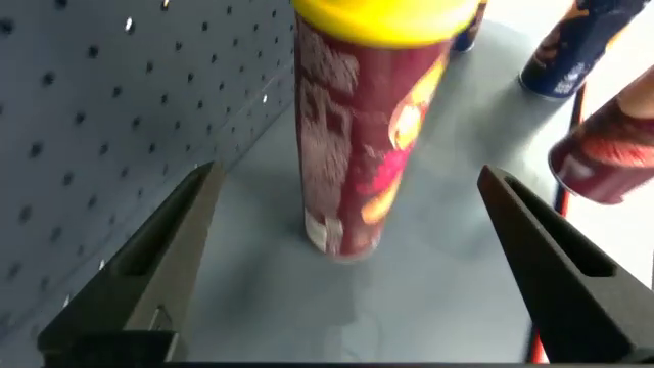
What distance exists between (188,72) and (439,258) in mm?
235

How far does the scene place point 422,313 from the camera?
24.7cm

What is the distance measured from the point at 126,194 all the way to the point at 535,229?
0.763 ft

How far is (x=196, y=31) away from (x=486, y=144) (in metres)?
0.287

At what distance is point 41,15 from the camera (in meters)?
0.145

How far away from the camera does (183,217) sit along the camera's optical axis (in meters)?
0.095

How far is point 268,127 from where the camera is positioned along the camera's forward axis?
1.144 ft

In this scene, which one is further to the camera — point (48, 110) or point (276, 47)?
point (276, 47)

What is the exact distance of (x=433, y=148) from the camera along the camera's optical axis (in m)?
0.340

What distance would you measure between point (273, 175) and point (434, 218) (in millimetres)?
151

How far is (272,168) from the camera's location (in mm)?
319

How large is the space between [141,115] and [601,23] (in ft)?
1.367

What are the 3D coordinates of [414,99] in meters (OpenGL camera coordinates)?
(0.038, 0.039, -0.143)

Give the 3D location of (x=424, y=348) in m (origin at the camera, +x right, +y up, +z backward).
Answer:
(0.069, -0.110, -0.234)

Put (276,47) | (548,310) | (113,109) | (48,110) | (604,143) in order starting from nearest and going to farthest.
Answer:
(548,310) < (48,110) < (113,109) < (604,143) < (276,47)

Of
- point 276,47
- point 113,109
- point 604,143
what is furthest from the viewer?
point 276,47

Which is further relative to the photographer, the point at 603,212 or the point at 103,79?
the point at 603,212

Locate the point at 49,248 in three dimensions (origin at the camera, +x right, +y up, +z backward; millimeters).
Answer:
(-157, -33, -190)

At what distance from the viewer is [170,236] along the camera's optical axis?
8.9cm

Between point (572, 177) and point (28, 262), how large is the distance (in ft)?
1.242

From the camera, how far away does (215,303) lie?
0.248 meters

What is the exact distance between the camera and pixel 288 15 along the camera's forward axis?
1.007 feet

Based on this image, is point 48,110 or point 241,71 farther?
point 241,71
